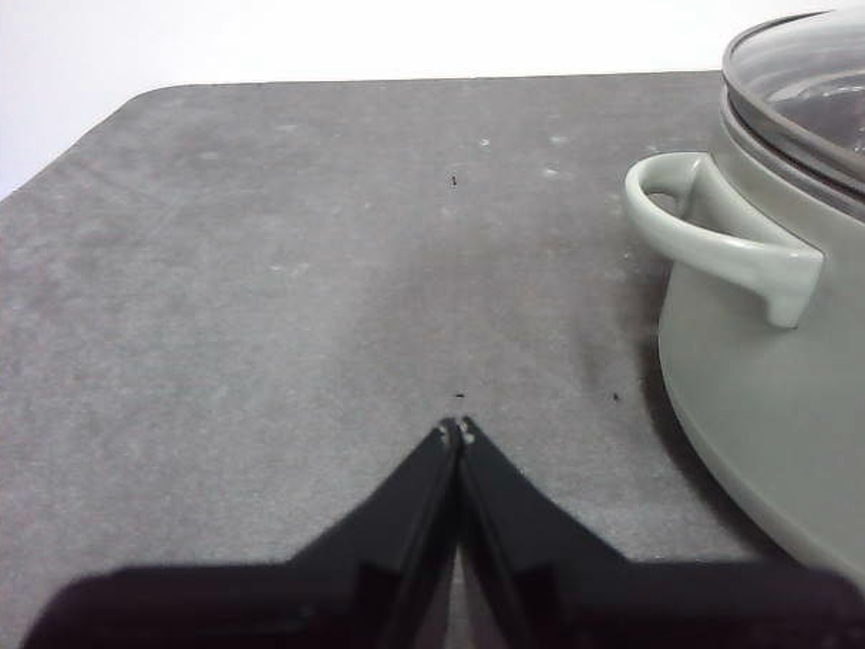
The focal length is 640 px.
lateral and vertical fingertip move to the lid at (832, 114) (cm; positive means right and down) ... +16, -5
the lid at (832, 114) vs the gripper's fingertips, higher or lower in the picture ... higher
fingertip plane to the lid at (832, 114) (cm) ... 18
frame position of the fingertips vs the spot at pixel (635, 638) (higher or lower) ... higher
